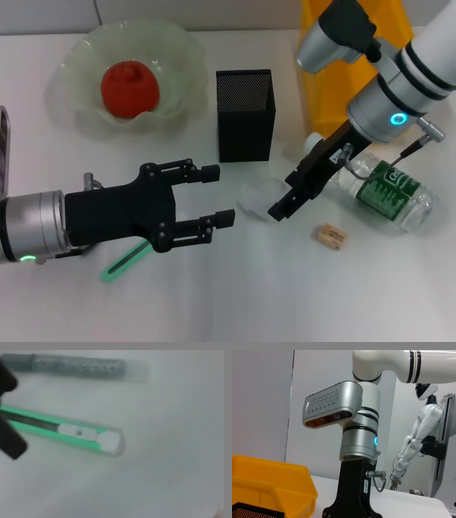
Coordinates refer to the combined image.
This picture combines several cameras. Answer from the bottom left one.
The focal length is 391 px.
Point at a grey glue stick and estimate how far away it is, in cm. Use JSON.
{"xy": [72, 367], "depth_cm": 31.4}
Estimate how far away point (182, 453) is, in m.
0.261
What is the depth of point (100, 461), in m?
0.278
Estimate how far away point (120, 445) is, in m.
0.276
